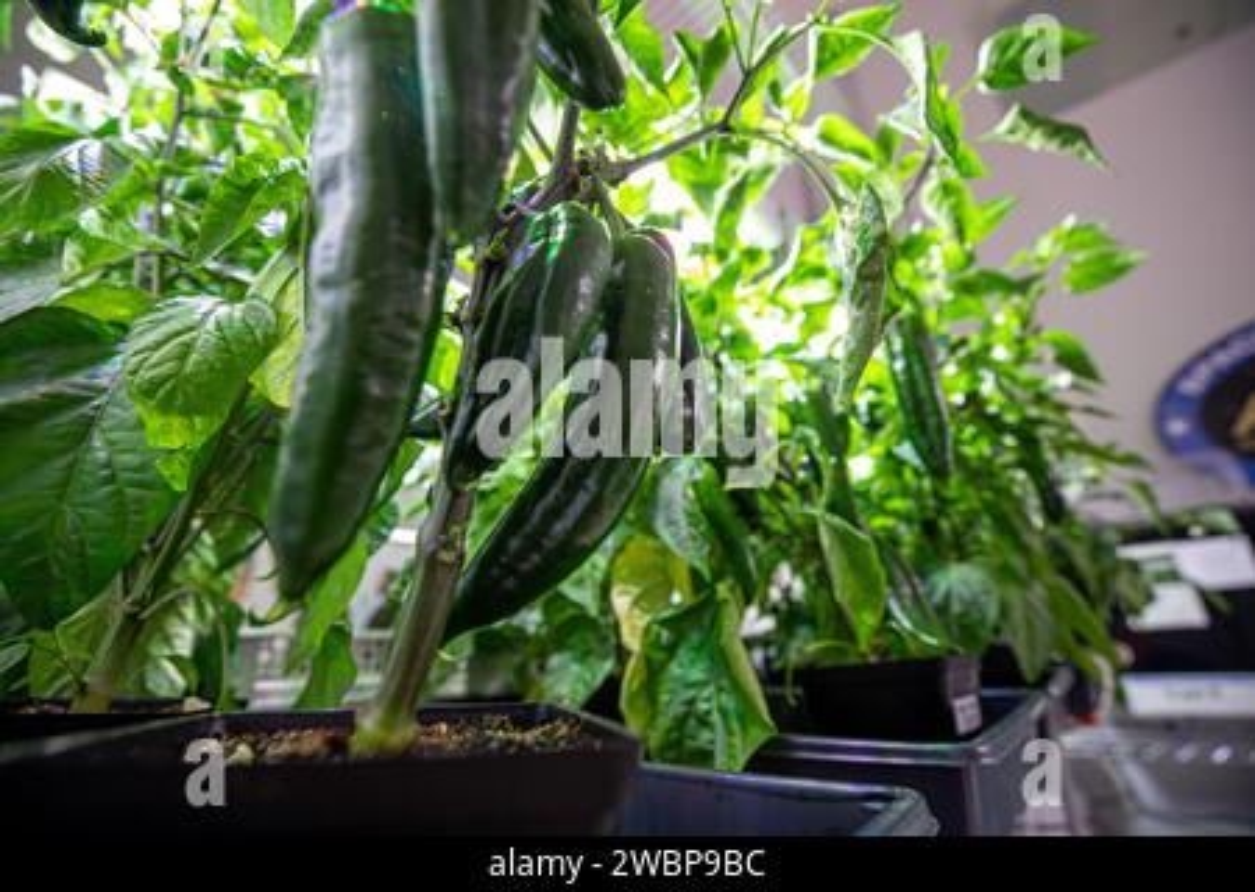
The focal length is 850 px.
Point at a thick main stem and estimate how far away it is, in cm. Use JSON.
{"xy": [419, 625], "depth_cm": 21.3}
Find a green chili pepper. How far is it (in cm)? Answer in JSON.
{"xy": [567, 478], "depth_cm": 22.6}
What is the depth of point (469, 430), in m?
0.213
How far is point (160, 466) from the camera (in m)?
0.279
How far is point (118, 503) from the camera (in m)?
0.274
